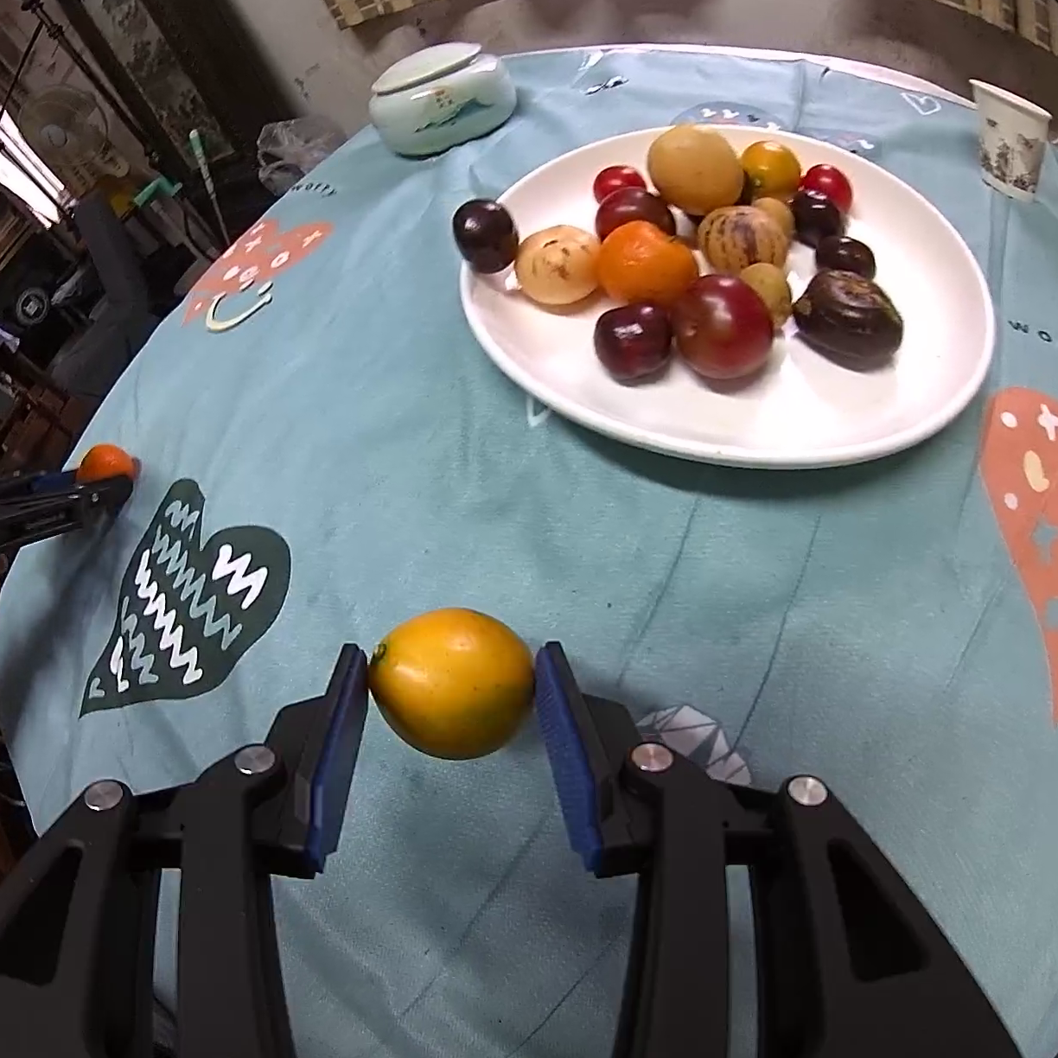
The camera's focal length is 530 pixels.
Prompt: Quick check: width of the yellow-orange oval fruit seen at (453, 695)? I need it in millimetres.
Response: 38 millimetres, roughly.

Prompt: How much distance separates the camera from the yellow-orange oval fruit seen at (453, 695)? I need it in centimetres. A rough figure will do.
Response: That's 11 centimetres.

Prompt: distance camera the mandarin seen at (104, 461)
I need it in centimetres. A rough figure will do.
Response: About 31 centimetres.

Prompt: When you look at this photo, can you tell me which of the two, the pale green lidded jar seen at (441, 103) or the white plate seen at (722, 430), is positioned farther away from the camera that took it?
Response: Looks like the pale green lidded jar.

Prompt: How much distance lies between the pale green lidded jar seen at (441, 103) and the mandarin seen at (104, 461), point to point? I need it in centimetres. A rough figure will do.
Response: roughly 38 centimetres

